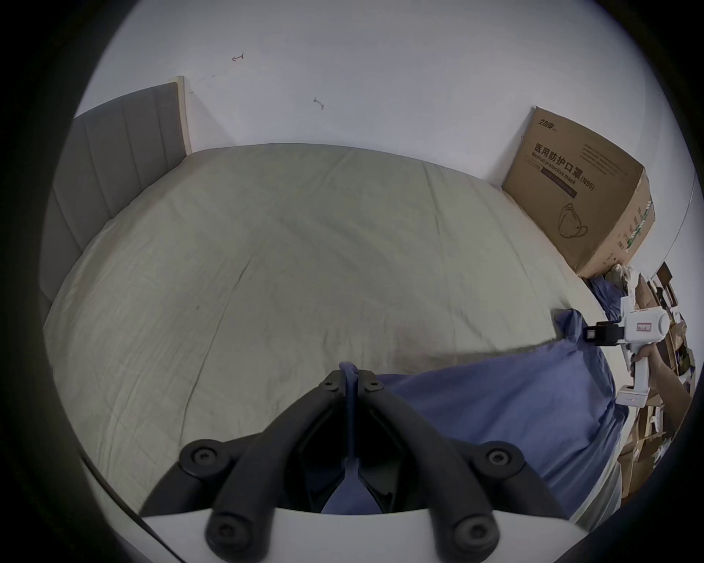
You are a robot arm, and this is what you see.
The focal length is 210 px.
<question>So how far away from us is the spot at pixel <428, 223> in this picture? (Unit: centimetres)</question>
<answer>38.6 cm.</answer>
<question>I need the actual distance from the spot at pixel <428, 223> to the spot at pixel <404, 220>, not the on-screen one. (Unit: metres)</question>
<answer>0.053 m.</answer>
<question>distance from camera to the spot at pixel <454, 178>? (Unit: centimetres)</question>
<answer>66.0 cm.</answer>
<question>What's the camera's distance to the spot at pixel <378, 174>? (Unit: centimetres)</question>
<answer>52.1 cm.</answer>
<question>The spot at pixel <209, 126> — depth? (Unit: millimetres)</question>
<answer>570 mm.</answer>
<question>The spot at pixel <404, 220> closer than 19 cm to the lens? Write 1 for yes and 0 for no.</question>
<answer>0</answer>
